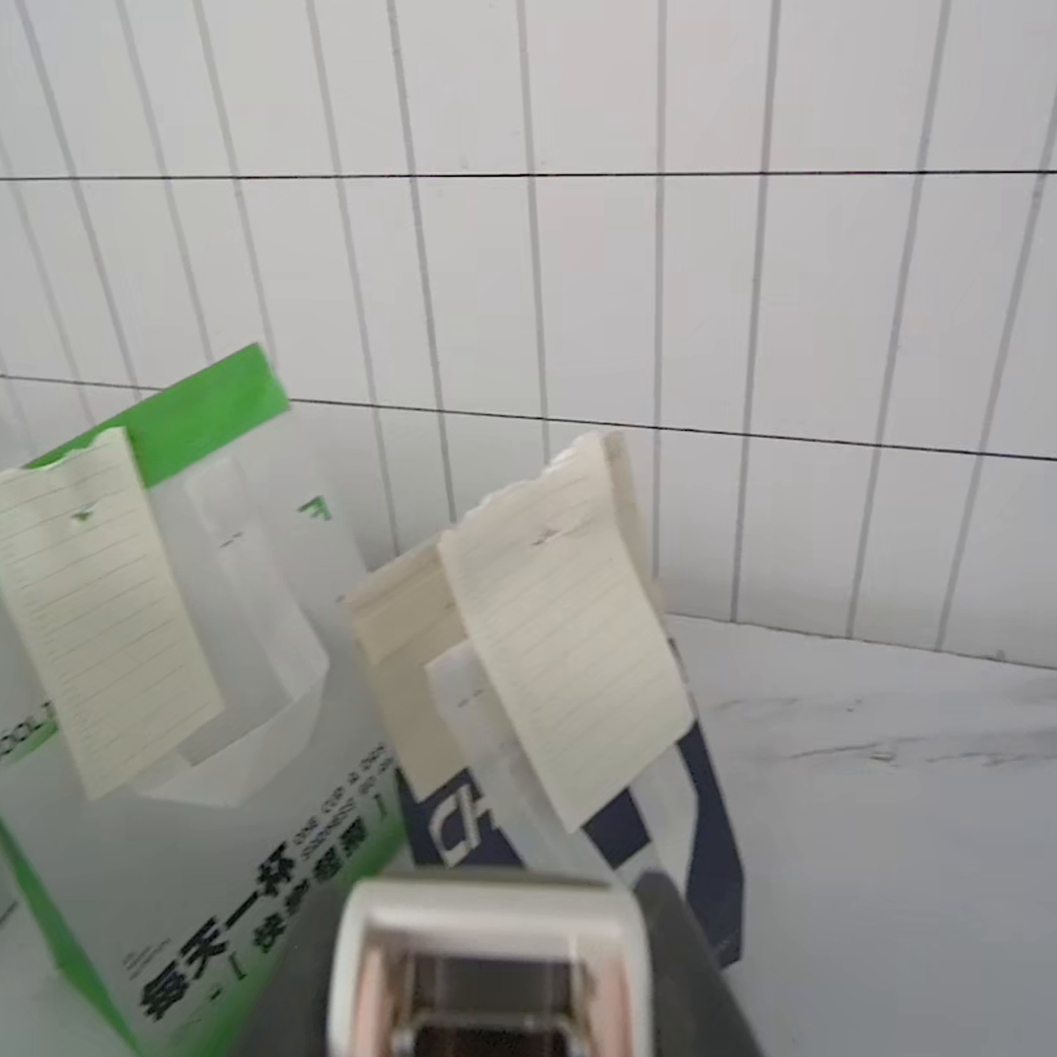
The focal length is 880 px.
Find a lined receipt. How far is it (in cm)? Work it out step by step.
Pixel: (62, 524)
Edge pixels: (42, 468), (167, 755)
Apparent size = √((167 − 42)² + (755 − 468)²) = 313 px
Real size ≈ 12.8 cm
Distance from the camera = focal length × real size / apparent size = 880 × 12.8 / 313 = 36.0 cm
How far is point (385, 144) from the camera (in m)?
0.553
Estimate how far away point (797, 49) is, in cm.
45.6
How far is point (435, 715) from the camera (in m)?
0.325
